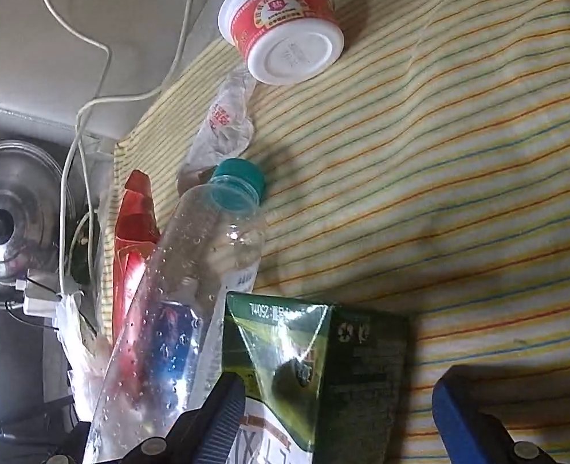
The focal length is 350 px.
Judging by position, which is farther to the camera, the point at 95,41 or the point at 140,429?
the point at 95,41

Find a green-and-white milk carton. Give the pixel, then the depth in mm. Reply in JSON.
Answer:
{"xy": [307, 419], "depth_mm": 92}

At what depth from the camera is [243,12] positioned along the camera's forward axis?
170 mm

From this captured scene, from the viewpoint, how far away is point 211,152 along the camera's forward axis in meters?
0.25

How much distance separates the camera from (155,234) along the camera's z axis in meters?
0.20

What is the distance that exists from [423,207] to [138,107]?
412 mm

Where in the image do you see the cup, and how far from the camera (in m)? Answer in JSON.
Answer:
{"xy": [283, 32], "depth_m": 0.162}

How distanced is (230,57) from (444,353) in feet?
0.96

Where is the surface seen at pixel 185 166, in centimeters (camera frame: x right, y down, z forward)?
(-7.7, -5.2, 26.6)

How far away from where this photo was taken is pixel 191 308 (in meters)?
0.15

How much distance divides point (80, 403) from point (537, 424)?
277 millimetres

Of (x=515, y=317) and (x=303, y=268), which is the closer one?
(x=515, y=317)

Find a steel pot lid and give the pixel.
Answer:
(2, 225)

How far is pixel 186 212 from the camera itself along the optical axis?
6.70 inches

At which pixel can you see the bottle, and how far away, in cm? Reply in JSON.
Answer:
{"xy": [182, 310], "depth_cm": 15.0}

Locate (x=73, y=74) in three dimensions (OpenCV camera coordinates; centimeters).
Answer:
(-26.9, -20.5, 35.5)

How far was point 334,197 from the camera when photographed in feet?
0.55

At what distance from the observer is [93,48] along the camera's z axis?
1.184ft

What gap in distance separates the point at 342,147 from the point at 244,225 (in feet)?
0.20

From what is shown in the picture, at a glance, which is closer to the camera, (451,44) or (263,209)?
(451,44)

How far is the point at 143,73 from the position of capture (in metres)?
0.41
